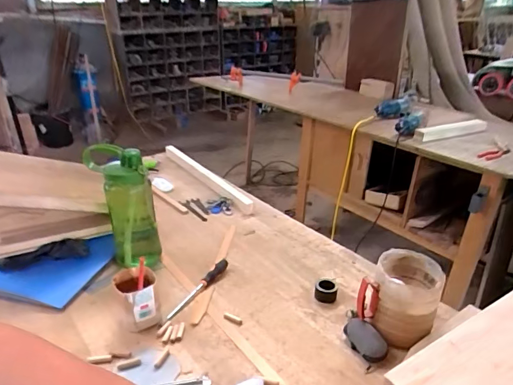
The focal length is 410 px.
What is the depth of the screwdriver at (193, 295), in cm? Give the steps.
Edge pixels: (227, 259), (163, 327)
Actual size parallel to the image plane: about 19.6 cm
Apparent size = sqrt((227 - 163)^2 + (327 - 259)^2) = 93 px
Distance from the camera = focal length * actual size / apparent size = 410 * 19.6 / 93 = 86.4 cm
